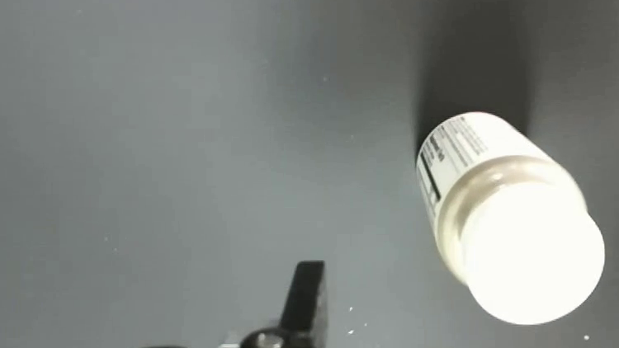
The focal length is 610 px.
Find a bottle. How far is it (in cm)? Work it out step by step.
Pixel: (517, 232)
Opposite edges: (439, 250), (574, 183)
Span in pixels = sqrt((574 - 439)**2 + (250 - 183)**2) = 151 px
Physical span ~ 4.8 cm
Depth = focal length * physical span / span in pixels = 610 * 4.8 / 151 = 19.4 cm
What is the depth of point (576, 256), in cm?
17.6
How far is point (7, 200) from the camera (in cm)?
27.4
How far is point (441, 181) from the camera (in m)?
0.215
